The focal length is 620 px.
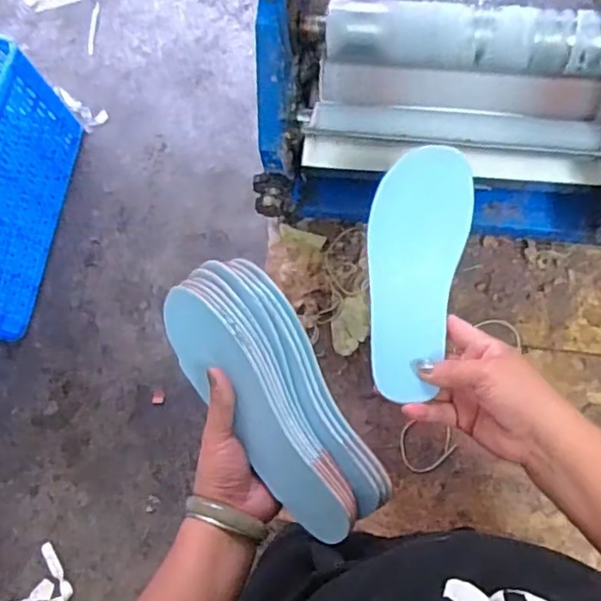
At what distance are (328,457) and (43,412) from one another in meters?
1.15

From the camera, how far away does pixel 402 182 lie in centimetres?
55.6

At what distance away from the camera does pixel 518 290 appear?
0.71 m

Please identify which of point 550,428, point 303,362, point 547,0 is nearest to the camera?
point 550,428

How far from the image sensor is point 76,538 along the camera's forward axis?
135.4cm

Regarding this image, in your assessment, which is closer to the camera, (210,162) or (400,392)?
(400,392)

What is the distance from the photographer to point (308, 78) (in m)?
0.68

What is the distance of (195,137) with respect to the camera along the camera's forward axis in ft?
5.21

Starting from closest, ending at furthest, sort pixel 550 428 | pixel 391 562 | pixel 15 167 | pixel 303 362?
pixel 391 562, pixel 550 428, pixel 303 362, pixel 15 167

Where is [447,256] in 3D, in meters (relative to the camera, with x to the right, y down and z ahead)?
(0.123, -0.033, 0.531)

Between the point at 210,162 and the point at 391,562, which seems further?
the point at 210,162

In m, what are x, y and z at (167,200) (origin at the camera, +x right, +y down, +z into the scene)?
(-0.326, -0.232, 1.559)

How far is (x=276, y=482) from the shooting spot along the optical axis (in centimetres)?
47.2

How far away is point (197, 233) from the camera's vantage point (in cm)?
154.2

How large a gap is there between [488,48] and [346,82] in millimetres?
134

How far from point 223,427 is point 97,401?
1038 mm

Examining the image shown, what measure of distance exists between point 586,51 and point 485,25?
0.09m

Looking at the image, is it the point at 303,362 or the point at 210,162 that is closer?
the point at 303,362

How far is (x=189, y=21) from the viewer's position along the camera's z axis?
1676 mm

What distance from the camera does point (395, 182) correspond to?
21.93 inches

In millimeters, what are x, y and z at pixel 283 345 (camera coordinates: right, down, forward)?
(-14, 37, 484)

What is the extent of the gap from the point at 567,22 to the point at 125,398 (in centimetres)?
116.7

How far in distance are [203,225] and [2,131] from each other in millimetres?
465
